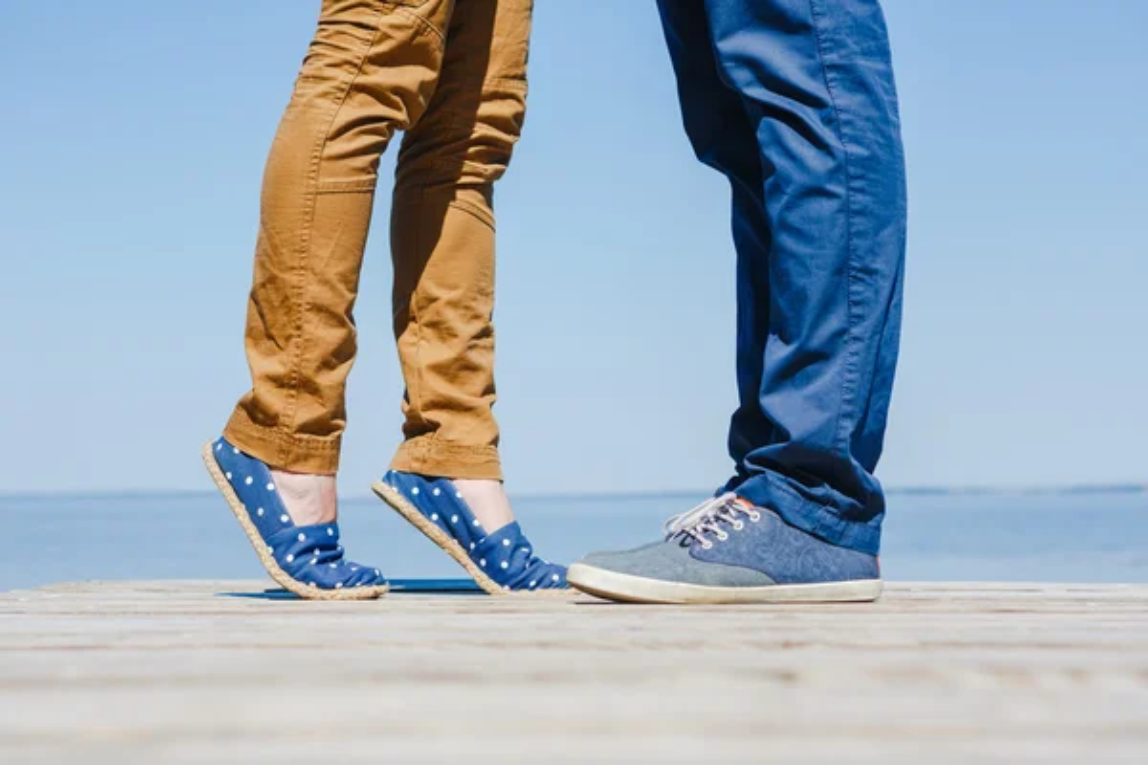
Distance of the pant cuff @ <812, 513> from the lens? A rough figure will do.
Approximately 1.9 metres
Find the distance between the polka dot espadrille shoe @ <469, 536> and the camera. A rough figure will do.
Approximately 2.1 metres
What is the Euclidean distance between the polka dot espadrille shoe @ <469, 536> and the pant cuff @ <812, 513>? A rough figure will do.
Approximately 0.4 metres
